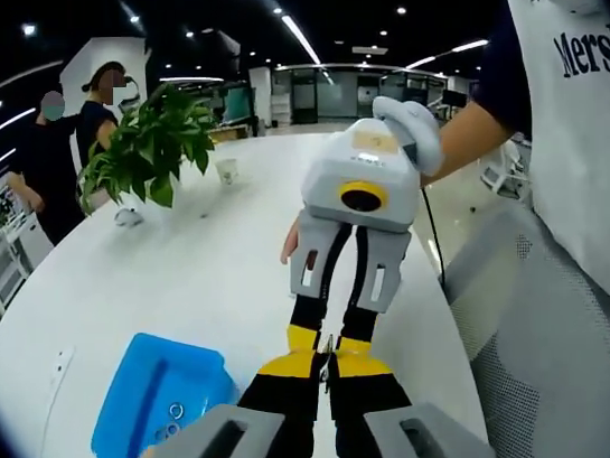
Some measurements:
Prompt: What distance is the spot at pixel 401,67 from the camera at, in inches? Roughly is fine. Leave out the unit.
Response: 183

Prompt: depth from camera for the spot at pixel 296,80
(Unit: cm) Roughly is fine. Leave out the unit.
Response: 526

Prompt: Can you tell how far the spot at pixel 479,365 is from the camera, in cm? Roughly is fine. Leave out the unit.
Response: 20

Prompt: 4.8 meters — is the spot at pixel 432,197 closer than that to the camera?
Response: yes

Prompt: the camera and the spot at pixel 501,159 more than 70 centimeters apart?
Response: yes

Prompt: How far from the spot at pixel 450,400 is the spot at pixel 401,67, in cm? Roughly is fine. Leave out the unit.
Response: 664

